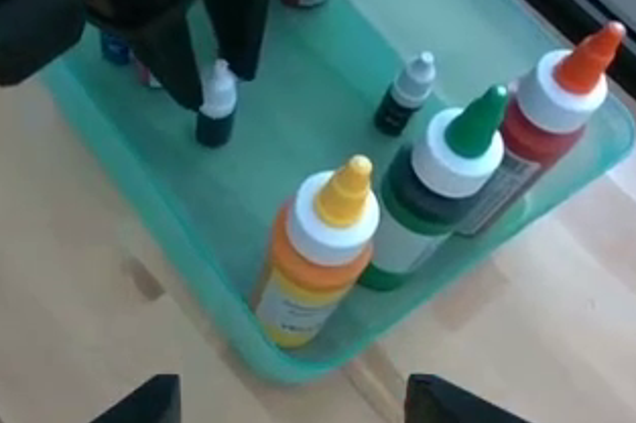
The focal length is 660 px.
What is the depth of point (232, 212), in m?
0.306
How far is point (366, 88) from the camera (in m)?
0.340
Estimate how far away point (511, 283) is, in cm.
31.1
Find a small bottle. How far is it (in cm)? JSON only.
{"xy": [326, 220], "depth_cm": 19.3}
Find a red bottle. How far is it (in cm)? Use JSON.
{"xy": [561, 94], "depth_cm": 21.8}
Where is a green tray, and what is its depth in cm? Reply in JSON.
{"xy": [417, 3], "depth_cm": 36.5}
